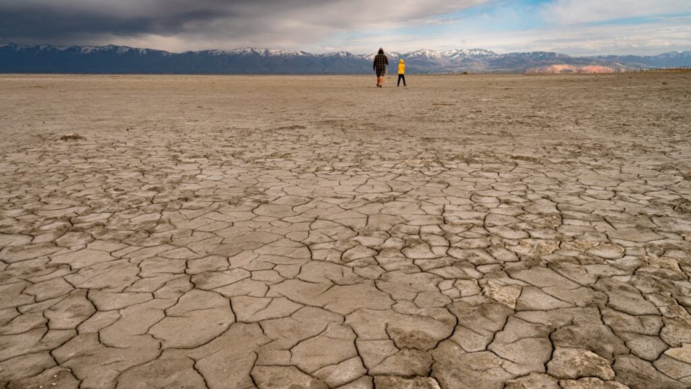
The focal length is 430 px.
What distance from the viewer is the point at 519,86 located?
77.4ft

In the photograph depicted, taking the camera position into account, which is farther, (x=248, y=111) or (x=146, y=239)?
(x=248, y=111)

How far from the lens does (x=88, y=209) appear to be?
3756mm

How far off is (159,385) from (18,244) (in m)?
2.14

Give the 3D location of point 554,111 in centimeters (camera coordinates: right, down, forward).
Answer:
(530, -210, 1087)

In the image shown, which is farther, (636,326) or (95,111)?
(95,111)

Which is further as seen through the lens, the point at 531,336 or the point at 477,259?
the point at 477,259

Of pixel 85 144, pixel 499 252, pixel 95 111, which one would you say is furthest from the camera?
pixel 95 111

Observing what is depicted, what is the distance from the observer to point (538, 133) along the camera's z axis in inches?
298

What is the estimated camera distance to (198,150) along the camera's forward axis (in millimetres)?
6332

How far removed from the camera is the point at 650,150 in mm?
5945

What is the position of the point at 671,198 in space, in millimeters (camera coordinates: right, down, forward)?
(2926, 39, 3846)

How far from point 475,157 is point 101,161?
4882mm

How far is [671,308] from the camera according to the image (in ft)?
7.09

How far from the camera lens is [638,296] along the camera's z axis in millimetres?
2270

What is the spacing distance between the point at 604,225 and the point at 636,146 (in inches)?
151

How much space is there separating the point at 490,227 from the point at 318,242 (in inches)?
52.1

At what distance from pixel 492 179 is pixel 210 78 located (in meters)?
49.0

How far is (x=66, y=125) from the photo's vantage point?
8727mm

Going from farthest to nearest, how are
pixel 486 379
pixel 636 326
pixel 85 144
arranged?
1. pixel 85 144
2. pixel 636 326
3. pixel 486 379

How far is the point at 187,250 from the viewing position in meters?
2.97

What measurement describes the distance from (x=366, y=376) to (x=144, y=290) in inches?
56.2

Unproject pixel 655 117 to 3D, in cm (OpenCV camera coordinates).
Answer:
(663, -164, 916)
